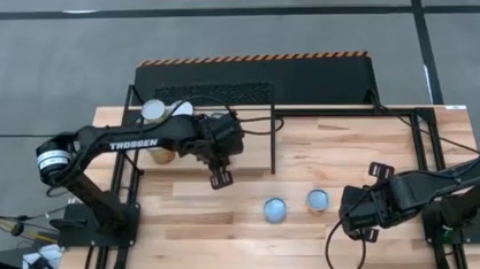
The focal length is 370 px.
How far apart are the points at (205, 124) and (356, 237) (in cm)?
42.3
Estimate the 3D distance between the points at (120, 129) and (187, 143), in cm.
13.0
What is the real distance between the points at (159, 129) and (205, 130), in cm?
10.2
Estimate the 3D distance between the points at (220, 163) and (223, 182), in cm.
5.8
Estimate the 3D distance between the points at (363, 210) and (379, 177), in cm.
15.2
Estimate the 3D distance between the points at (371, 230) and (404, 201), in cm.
19.7
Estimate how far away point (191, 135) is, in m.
0.76
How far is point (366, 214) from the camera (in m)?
0.71
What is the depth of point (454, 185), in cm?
65.0
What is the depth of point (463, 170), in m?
0.65
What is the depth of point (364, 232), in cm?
83.2
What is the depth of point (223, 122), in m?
0.81
